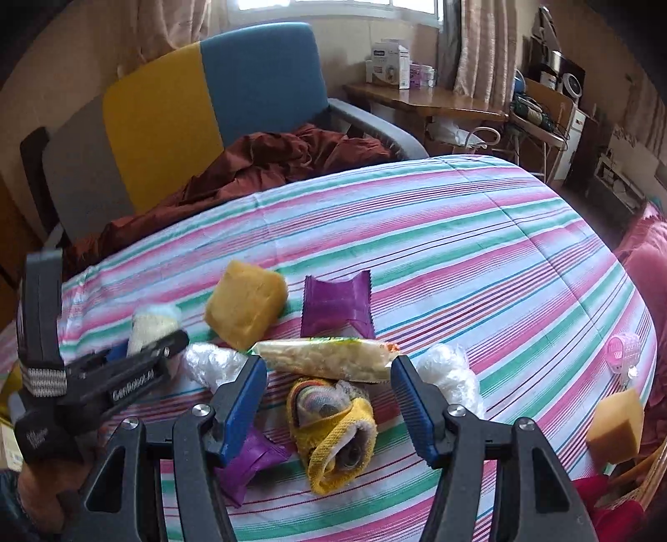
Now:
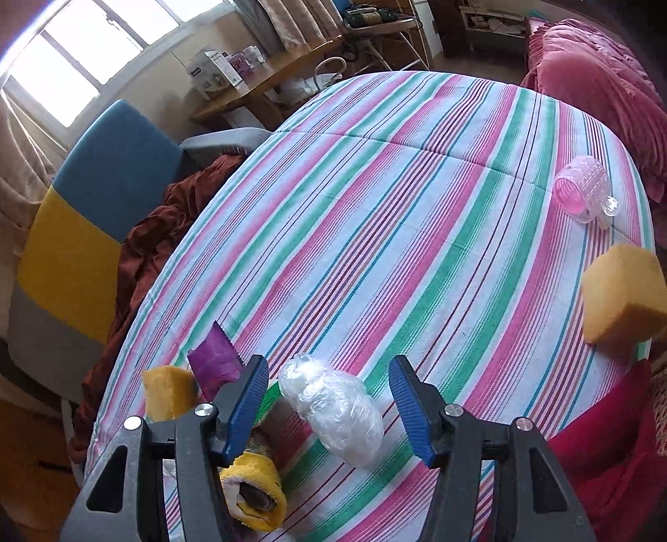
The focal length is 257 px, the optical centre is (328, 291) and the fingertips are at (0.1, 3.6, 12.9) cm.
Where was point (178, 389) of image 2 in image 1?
[272, 303]
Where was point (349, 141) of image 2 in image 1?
[501, 215]
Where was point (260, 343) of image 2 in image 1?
[386, 314]
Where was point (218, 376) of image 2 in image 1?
[343, 318]
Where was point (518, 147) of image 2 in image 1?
[599, 302]
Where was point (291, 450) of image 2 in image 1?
[381, 419]
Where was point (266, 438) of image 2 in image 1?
[369, 397]
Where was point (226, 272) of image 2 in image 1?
[368, 237]
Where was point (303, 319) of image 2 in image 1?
[433, 320]
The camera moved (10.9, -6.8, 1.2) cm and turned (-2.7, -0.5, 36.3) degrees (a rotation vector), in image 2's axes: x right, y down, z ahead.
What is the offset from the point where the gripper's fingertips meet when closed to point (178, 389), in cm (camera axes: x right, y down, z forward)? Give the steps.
In image 1: (272, 303)
Lens distortion: too large to triangulate
Depth: about 20.0 cm
Right of the camera: about -14.2 cm
Down from the camera: about 9.3 cm
From the fingertips = (right, down, depth) - fingertips = (-14.2, 9.3, 20.0) - (0.1, 3.6, 12.9) = (-14.3, 5.7, 7.1) cm
Between the fingers? no
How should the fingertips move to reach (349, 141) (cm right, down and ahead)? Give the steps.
In image 1: (501, 215)
Lens distortion: too large to triangulate
Depth: about 27.0 cm
Right of the camera: about 2.6 cm
Down from the camera: about -18.0 cm
From the fingertips = (right, down, depth) - fingertips = (2.6, -18.0, 27.0) - (0.1, 3.6, 12.9) = (2.5, -21.6, 14.1) cm
Between the fingers? no
